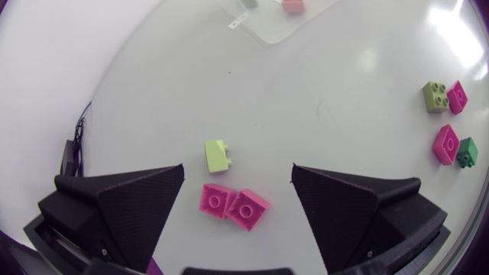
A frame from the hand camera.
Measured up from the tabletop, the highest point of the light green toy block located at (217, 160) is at 3.4 centimeters.
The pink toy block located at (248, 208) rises 2.3 centimeters from the tabletop.
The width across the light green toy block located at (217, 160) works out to 1.9 centimeters.
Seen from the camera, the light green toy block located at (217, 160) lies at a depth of 16.6 centimeters.
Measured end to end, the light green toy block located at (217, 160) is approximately 3.0 centimeters.
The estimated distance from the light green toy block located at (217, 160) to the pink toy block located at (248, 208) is 5.6 centimeters.
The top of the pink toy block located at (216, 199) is 2.2 centimeters above the tabletop.
